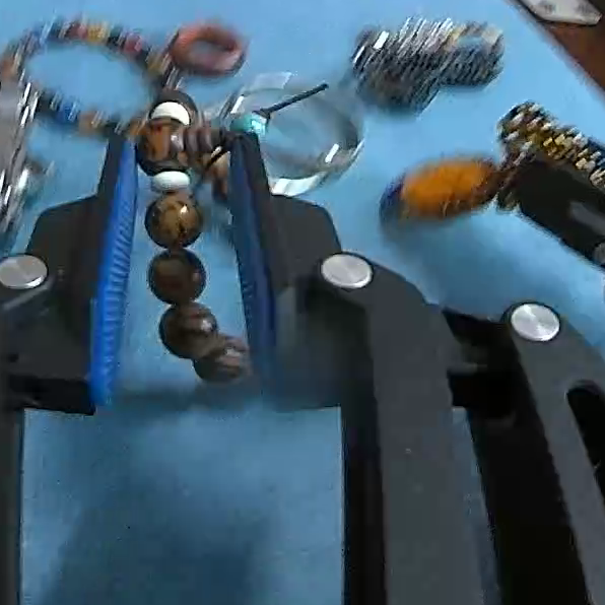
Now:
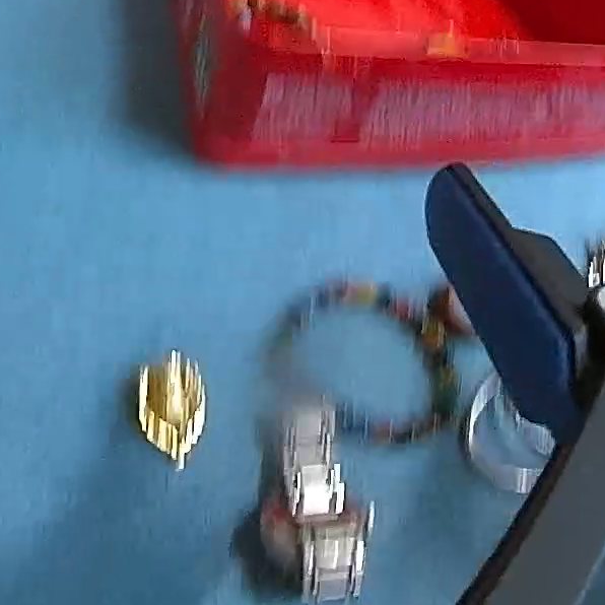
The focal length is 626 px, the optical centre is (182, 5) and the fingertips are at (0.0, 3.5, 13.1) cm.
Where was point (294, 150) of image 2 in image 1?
out of view
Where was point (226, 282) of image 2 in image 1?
out of view
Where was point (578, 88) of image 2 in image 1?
out of view
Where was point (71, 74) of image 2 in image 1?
out of view
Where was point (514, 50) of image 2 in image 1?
out of view
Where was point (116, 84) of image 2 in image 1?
out of view
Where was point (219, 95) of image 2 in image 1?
out of view
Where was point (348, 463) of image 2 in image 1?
[43, 138]
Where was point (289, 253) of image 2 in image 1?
[40, 9]
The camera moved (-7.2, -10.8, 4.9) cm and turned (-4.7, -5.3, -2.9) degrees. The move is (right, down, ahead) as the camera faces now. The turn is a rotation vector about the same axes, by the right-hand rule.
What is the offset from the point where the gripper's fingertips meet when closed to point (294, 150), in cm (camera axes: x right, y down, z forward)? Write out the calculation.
Match in image 1: out of view, so can't triangulate
Estimated depth ≈ 22.5 cm
Right of the camera ≈ 4.2 cm
Down from the camera ≈ 5.4 cm
From the fingertips = (right, down, depth) − fingertips = (4.2, 5.4, 22.5) − (0.0, 3.5, 13.1) = (4.2, 1.9, 9.4) cm
Would the fingertips close on that exact spot? no
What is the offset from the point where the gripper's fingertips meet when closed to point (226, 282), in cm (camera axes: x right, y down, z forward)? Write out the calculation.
Match in image 1: out of view, so can't triangulate
Estimated depth ≈ 19.3 cm
Right of the camera ≈ 1.5 cm
Down from the camera ≈ 9.2 cm
From the fingertips = (right, down, depth) − fingertips = (1.5, 9.2, 19.3) − (0.0, 3.5, 13.1) = (1.5, 5.7, 6.2) cm
Would the fingertips close on that exact spot? no
